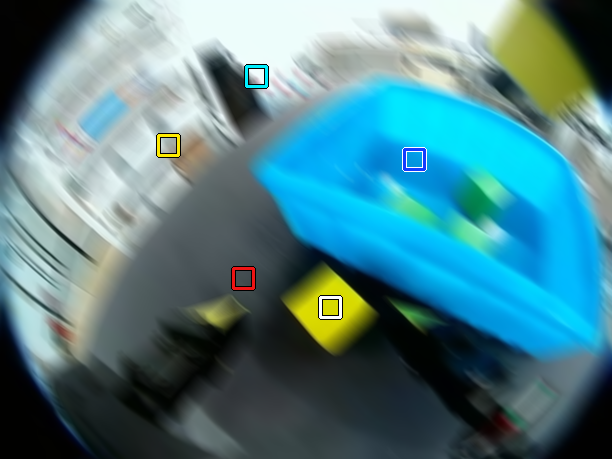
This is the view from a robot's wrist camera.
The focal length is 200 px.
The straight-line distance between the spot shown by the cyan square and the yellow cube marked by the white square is 2.127 m.
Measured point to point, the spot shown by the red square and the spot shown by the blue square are 0.187 m apart.
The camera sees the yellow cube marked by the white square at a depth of 0.095 m.
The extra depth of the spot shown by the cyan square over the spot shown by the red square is 1.299 m.
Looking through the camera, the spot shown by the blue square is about 0.170 m away.
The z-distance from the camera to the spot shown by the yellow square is 0.883 m.
